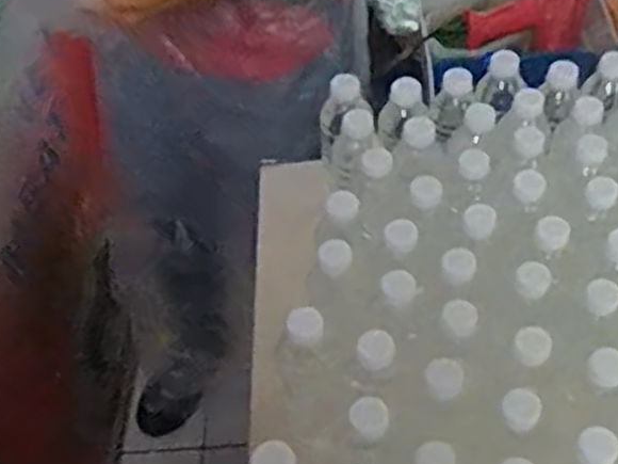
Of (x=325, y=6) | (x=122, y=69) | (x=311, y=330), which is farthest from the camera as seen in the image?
(x=122, y=69)

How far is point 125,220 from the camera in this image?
1328 millimetres

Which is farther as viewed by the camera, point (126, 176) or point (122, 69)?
point (126, 176)

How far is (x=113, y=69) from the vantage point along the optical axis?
111.3 cm

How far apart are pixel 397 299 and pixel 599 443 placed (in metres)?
0.18

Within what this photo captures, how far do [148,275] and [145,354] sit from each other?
0.591 ft

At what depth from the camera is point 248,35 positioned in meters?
0.94

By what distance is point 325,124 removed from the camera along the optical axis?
32.06 inches

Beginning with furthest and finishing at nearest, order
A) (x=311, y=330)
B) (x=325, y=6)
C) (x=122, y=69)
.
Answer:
(x=122, y=69)
(x=325, y=6)
(x=311, y=330)

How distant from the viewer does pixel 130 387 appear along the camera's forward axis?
150.8 cm

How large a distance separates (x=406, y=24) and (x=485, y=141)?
41.71 inches

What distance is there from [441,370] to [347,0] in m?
0.56

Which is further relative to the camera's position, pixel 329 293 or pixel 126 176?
pixel 126 176

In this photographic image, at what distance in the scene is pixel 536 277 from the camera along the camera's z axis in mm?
617

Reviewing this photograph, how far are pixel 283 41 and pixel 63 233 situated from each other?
1.769 ft

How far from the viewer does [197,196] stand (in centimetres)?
133.2

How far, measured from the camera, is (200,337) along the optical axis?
1.52m

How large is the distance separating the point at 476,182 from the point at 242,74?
395mm

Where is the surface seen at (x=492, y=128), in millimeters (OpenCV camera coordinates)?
(177, -98, 760)

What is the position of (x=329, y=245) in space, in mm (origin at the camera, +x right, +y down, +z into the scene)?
(18, 12, 650)

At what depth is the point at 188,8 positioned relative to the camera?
93.3 centimetres

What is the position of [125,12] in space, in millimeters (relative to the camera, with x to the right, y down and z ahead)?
(-172, -208, 801)
